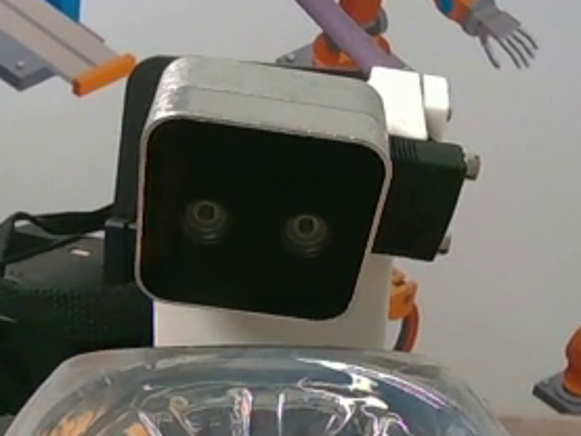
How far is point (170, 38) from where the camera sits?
667 millimetres

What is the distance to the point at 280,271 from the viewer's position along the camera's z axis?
0.152m

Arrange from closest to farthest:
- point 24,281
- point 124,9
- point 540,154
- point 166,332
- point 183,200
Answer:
point 183,200 < point 166,332 < point 24,281 < point 124,9 < point 540,154

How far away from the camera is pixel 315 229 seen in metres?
0.148

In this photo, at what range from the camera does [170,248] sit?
15.1 centimetres

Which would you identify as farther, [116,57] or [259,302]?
[116,57]

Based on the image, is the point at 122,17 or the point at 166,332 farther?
the point at 122,17

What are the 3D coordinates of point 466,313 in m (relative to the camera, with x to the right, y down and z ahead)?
(0.168, 0.092, 0.794)

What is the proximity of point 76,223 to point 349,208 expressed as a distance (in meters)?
0.191

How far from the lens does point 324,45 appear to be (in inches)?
27.36

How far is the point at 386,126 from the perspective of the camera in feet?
0.499

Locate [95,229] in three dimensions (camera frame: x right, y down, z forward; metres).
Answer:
(-0.074, 0.005, 0.309)

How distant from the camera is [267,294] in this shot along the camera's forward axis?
0.156 meters

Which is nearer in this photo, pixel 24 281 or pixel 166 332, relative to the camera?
pixel 166 332

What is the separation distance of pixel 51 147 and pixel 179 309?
1.747ft

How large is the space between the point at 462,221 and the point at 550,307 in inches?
5.36

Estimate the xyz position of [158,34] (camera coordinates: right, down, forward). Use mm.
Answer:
(-105, -145, 663)

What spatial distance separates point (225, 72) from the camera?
14.8 cm

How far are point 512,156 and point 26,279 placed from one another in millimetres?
588

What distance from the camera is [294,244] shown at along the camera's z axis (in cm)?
14.9

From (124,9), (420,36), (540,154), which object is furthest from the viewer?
(540,154)

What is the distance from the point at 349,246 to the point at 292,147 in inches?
0.87
